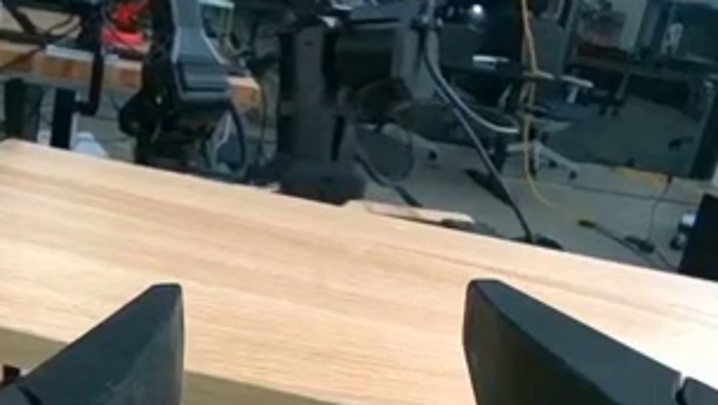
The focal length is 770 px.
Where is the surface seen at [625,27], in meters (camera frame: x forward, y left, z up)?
(4.528, -1.480, 0.991)

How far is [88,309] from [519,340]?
178 millimetres

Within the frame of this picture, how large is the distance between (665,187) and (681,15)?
981 mm

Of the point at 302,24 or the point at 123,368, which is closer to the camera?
the point at 123,368

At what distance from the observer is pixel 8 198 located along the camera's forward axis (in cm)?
31.3

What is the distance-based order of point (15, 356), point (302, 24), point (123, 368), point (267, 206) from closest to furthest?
point (123, 368)
point (15, 356)
point (267, 206)
point (302, 24)

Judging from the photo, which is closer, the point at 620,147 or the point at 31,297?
the point at 31,297

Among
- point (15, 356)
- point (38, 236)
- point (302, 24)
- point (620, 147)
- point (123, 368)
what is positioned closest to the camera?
point (123, 368)

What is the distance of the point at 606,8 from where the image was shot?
14.829 ft

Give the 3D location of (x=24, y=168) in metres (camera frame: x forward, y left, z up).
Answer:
(0.357, 0.163, 0.017)

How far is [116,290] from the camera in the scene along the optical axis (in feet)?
0.831

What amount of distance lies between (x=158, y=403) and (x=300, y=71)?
519 millimetres

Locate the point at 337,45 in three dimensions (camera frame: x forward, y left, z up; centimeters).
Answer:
(58.8, 1.8, 11.9)

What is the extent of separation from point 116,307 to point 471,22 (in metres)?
4.491

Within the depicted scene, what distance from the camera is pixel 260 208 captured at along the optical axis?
375 mm

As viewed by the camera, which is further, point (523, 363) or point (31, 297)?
point (31, 297)

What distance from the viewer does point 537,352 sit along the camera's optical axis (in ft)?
0.290

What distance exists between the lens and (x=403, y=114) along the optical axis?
0.591m

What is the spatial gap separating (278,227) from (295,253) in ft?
0.101

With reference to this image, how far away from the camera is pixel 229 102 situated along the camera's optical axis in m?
0.693

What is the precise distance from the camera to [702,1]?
176.60 inches

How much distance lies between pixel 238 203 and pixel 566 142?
4.496m

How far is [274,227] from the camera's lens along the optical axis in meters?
0.350
